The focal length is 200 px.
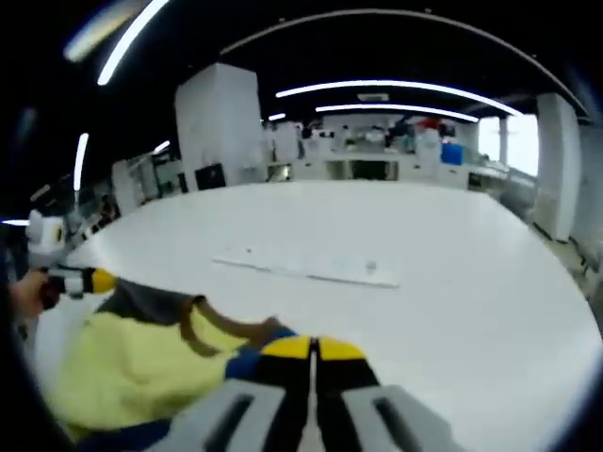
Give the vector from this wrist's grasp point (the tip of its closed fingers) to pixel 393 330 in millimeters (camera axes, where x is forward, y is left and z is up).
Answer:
(38, -70, -28)

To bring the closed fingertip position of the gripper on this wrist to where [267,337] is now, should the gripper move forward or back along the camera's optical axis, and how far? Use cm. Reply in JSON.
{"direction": "forward", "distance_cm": 2.2}

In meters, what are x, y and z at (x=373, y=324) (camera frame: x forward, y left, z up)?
(0.178, -0.063, -0.079)

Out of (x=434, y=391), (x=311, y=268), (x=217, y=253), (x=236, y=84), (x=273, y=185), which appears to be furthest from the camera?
(x=236, y=84)

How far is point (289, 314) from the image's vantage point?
0.668 feet

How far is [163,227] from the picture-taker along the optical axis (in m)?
0.55

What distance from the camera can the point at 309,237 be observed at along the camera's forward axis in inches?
14.15

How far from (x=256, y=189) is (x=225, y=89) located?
2478 millimetres

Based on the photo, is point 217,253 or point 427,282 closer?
point 427,282

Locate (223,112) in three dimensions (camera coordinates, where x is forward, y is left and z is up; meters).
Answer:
(2.086, 1.181, 1.822)

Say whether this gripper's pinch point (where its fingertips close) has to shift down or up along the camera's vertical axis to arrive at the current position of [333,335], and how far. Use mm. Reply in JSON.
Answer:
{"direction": "down", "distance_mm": 31}

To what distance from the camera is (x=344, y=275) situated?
251mm

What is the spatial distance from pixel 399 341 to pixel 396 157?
2081mm

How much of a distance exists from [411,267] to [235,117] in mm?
3053

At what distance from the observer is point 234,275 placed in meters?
0.28

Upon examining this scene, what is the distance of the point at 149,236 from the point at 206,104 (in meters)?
2.62

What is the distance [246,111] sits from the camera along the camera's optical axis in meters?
2.48

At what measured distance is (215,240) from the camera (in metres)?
0.40

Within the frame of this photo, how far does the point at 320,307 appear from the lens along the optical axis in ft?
0.68

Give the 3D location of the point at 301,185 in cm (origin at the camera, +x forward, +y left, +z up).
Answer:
(77.2, 3.4, 23.6)

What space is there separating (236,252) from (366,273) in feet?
0.73

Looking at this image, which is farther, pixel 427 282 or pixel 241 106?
pixel 241 106

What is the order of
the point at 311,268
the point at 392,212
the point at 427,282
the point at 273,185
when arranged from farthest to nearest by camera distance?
the point at 273,185 → the point at 392,212 → the point at 311,268 → the point at 427,282

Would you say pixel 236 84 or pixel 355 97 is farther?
pixel 355 97

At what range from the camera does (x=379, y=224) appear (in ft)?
1.24

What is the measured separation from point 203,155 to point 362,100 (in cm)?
482.3

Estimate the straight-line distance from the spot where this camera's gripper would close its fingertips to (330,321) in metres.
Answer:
0.07
